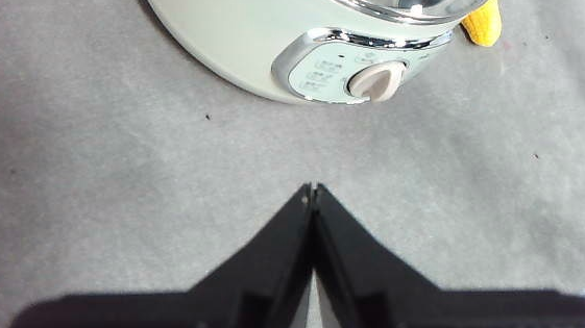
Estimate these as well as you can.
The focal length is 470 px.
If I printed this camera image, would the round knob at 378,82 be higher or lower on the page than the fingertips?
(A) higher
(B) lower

A

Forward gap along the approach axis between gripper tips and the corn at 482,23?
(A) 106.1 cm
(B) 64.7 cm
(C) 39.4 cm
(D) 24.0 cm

C

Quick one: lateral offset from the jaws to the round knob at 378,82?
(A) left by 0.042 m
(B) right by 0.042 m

B

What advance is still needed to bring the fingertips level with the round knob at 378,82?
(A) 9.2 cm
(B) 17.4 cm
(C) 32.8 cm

B

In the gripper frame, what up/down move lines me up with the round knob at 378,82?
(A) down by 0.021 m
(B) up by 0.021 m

A

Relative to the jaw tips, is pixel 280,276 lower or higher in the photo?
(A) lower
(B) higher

A

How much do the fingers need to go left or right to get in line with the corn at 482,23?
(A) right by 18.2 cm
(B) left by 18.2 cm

A

